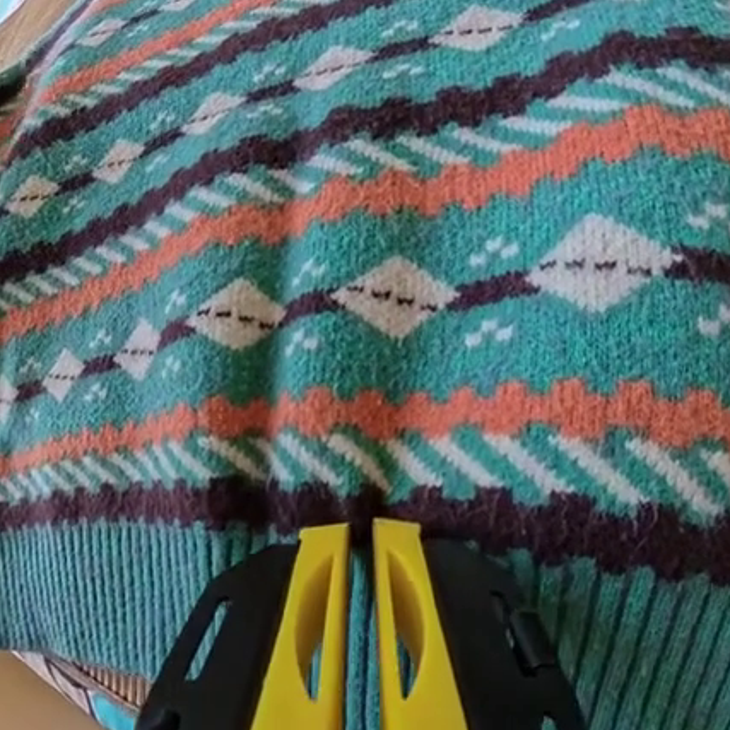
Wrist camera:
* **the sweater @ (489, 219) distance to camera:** 135 millimetres
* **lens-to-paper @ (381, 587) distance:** not visible
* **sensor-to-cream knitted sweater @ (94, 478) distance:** not in view
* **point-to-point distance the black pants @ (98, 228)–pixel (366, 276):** no black pants in view
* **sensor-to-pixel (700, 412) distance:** 102 millimetres
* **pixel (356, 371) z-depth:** 137 millimetres
